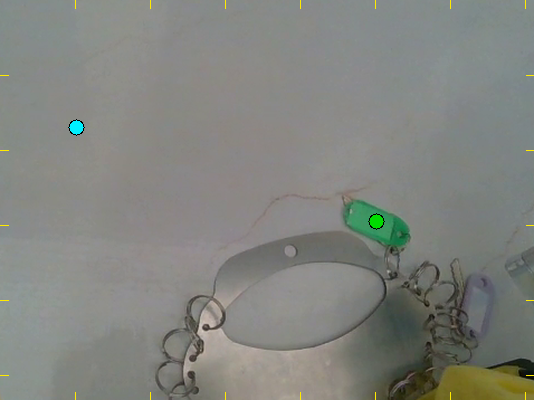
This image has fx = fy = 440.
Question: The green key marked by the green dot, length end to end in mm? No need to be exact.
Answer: approx. 50 millimetres

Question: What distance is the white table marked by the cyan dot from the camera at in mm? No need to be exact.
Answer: approx. 280 millimetres

